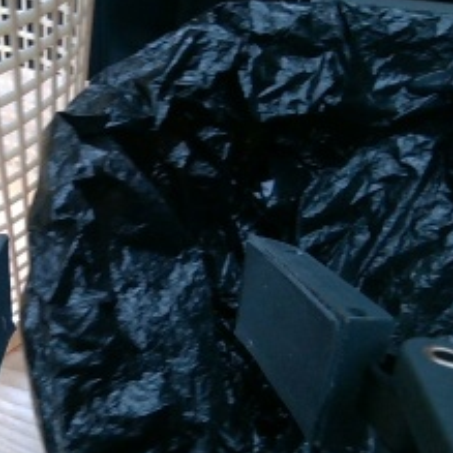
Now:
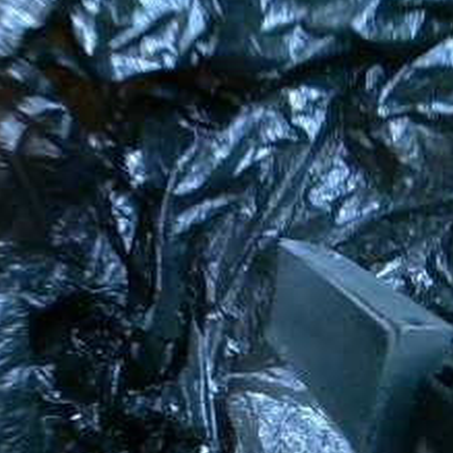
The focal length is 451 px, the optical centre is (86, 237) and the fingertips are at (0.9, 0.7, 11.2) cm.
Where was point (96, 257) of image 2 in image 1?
[224, 273]
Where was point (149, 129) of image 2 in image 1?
[275, 166]
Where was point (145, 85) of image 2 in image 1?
[269, 135]
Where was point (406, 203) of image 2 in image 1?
out of view
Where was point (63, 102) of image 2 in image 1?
[224, 133]
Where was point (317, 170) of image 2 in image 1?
[421, 206]
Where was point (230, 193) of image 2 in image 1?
[344, 221]
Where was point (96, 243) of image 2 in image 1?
[225, 260]
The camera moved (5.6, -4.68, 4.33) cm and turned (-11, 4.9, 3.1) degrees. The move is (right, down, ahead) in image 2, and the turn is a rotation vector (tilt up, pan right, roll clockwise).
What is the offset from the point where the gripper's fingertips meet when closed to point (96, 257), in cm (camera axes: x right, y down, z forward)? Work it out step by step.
In image 1: (224, 273)
Lens distortion: small
Without the rotation = (224, 273) rotated by (11, -4.9, -3.1) degrees = (183, 180)
Disparity in x = 183 − 96 = 87 px
Pixels from centre = 183 − 86 = 97 px
Depth = (focal length × move right − pixels from centre × move ahead) / disparity = (451 × 5.6 − 97 × 4.33) / 87 = (2525.6 − 420.01) / 87 = 2105.59 / 87 = 24.2 cm
Right of the camera = (x − centre x) × depth / focal length = (96 − 86) × 24.2 / 451 = 0.5 cm
Down from the camera = (y − centre y) × depth / focal length = (257 − 237) × 24.2 / 451 = 1.1 cm
Offset = (right, down, depth) − fingertips = (0.5, 1.1, 24.2) − (0.9, 0.7, 11.2) = (-0.4, 0.4, 13.0) cm
Is that point where the fingertips would close? no
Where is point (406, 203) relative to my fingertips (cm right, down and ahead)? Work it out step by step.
In image 1: out of view, so can't triangulate
Depth by eye ≈ 20.1 cm
Right of the camera = (x − centre x) × depth / focal length = (406 − 86) × 20.1 / 451 = 14.3 cm
Down from the camera = (y − centre y) × depth / focal length = (203 − 237) × 20.1 / 451 = -1.5 cm
Offset = (right, down, depth) − fingertips = (14.3, -1.5, 20.1) − (0.9, 0.7, 11.2) = (13.4, -2.2, 8.9) cm
Is that point where the fingertips would close? no
